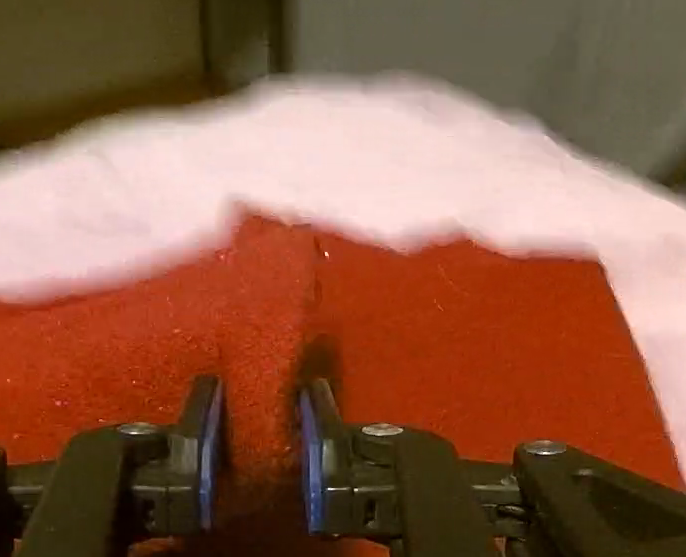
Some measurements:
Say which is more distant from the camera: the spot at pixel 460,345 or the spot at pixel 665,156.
The spot at pixel 665,156
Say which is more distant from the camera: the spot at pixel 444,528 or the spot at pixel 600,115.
The spot at pixel 600,115
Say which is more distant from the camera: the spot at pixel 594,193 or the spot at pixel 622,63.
The spot at pixel 622,63
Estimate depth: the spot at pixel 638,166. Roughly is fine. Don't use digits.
One hundred nine centimetres
